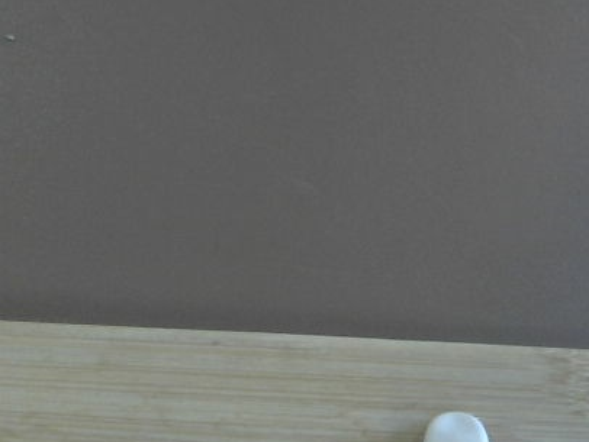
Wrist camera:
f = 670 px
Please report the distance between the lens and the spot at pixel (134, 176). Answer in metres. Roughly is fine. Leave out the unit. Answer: 0.23
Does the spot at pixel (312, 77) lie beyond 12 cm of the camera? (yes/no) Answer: yes
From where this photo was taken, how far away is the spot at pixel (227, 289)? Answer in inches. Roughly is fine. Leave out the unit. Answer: 8
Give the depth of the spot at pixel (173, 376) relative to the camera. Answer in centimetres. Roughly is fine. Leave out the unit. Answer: 19
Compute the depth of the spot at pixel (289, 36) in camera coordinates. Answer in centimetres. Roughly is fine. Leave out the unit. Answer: 24
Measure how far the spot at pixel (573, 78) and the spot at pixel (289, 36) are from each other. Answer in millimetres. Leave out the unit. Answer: 101
